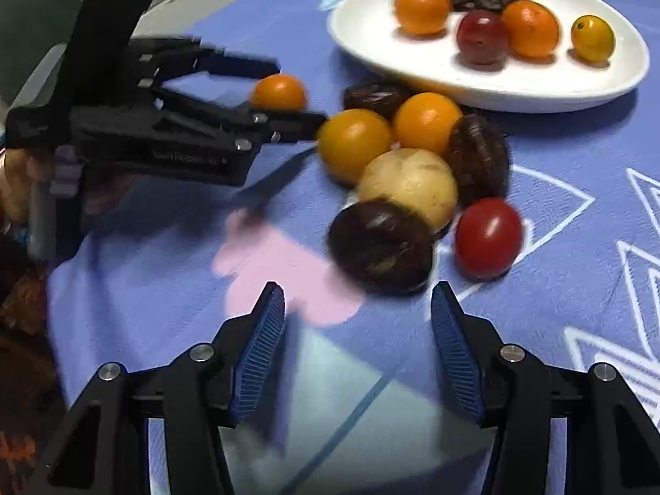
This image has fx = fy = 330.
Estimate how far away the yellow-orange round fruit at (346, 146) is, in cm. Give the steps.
Real size ≈ 3.6 cm
Edge pixels: (325, 168), (378, 114)
Apparent size = √((378 − 325)² + (168 − 114)²) = 76 px
Depth = focal length × real size / apparent size = 330 × 3.6 / 76 = 15.6 cm
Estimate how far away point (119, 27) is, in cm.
9.0
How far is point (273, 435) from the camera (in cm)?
10.1
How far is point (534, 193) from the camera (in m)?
0.147
